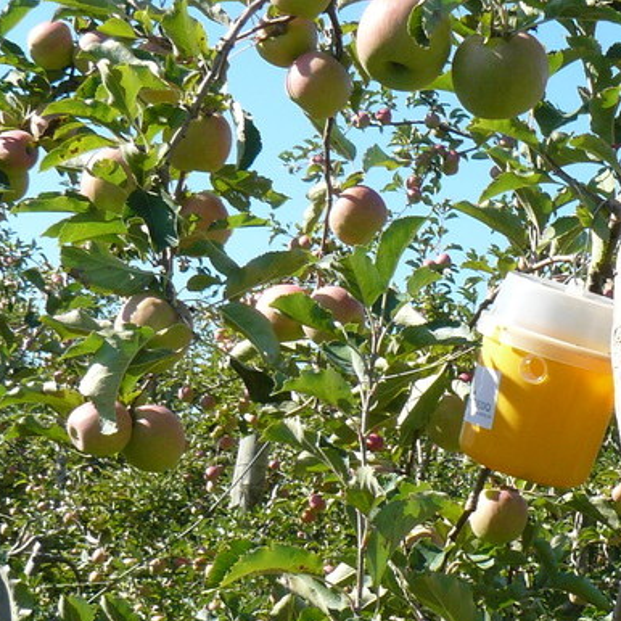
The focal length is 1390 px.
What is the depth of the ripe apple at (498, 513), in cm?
209.2
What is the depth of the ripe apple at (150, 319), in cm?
185.4
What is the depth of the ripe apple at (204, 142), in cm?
194.0
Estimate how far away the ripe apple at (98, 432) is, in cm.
207.8
